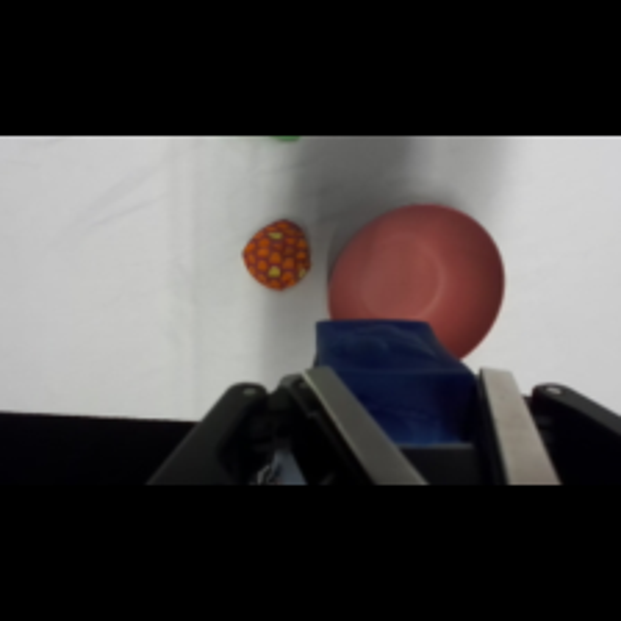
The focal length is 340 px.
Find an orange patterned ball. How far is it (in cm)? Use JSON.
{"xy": [278, 256], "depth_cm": 33.0}
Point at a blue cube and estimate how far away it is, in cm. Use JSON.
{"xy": [392, 378], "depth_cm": 11.8}
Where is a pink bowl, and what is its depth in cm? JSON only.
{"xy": [420, 275], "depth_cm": 38.8}
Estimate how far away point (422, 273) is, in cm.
38.7
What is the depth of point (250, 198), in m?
0.36
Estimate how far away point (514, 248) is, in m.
0.39
